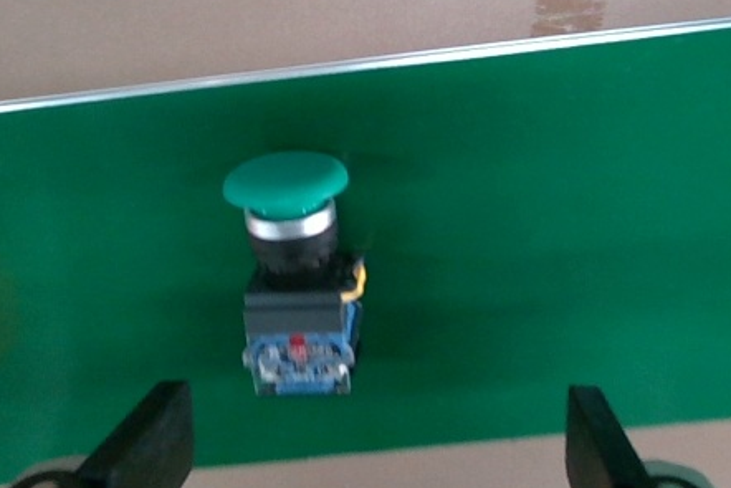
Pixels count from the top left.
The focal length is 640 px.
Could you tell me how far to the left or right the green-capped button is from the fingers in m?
Left 0.033 m.
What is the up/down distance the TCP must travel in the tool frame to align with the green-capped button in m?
Up 0.050 m.
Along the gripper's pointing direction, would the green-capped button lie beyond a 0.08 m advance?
No.
